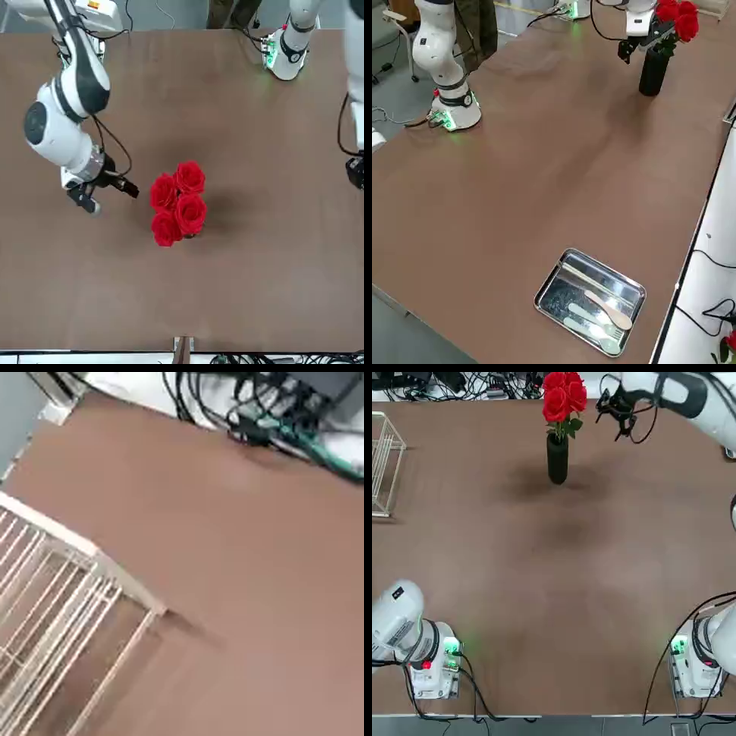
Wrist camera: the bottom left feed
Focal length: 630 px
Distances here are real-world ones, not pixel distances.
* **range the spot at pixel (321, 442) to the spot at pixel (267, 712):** 34cm
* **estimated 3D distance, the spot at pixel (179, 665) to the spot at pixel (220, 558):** 14cm
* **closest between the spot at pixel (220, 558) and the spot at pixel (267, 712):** the spot at pixel (267, 712)
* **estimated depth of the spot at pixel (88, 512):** 89cm
